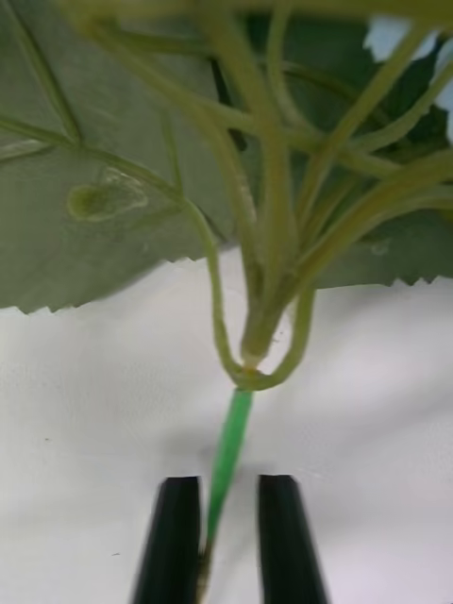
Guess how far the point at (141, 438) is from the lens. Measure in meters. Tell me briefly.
I'd estimate 0.104 m.
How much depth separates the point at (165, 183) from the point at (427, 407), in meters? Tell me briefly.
Roughly 0.031 m farther from the camera.
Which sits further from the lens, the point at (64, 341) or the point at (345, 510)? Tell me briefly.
I think the point at (345, 510).
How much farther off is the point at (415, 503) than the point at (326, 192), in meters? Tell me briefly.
Estimated 0.051 m.
